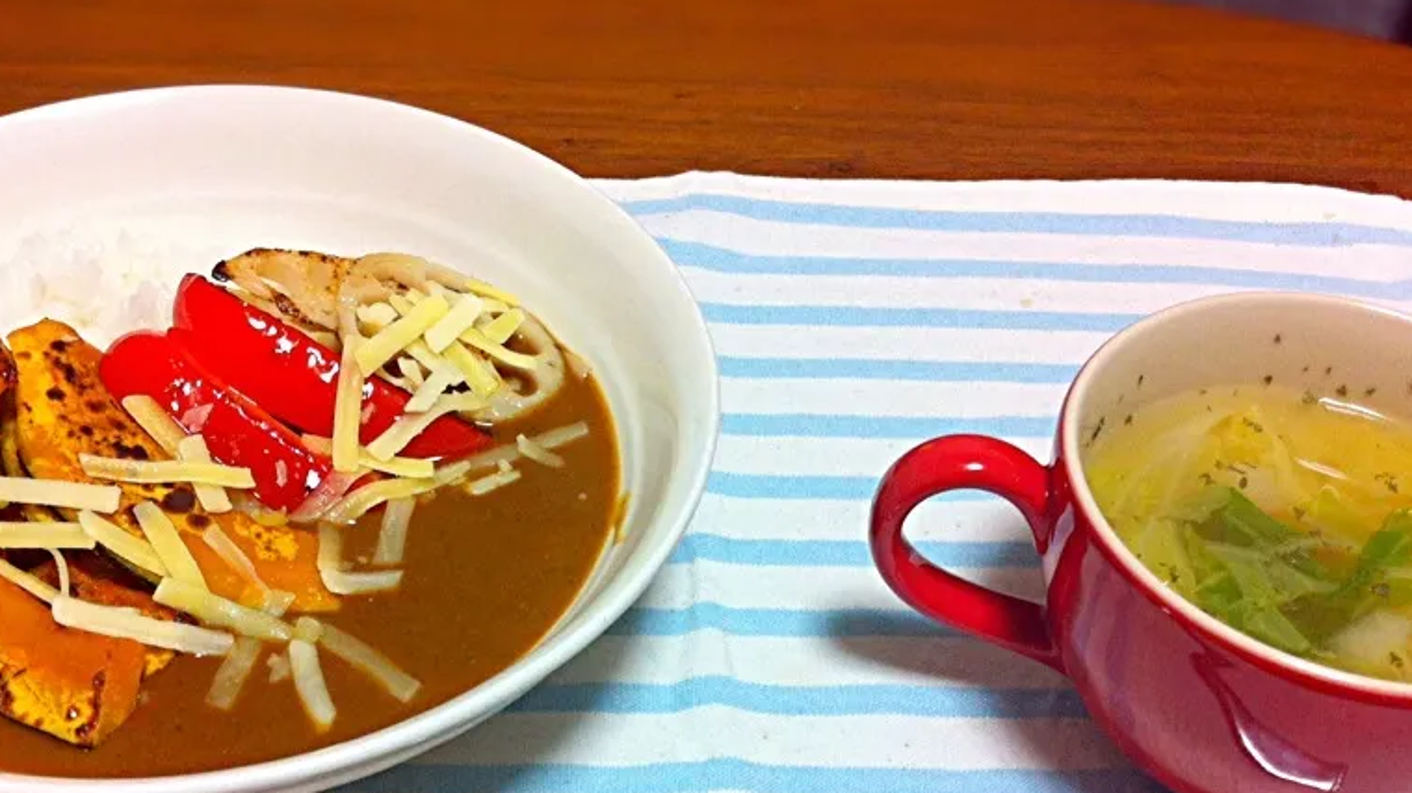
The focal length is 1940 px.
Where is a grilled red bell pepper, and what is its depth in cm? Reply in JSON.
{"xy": [298, 372], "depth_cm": 41.0}
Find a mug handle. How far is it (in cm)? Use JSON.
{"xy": [937, 580], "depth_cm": 37.2}
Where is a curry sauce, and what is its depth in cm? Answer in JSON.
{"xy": [171, 719], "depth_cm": 35.2}
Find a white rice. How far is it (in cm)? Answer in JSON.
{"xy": [75, 294], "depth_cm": 42.8}
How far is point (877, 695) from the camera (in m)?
0.387
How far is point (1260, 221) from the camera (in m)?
0.513
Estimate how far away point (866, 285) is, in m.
0.481
